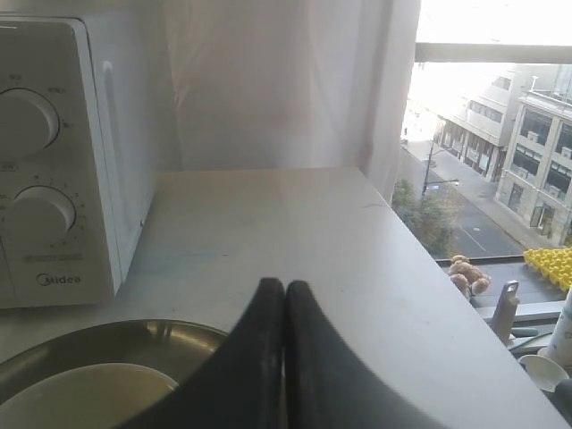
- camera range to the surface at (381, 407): 0.06 metres
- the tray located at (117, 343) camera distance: 0.35 metres
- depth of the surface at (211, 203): 0.65 metres
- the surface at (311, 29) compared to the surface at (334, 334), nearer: The surface at (334, 334)
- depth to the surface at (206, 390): 0.07 metres
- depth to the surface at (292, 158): 0.84 metres
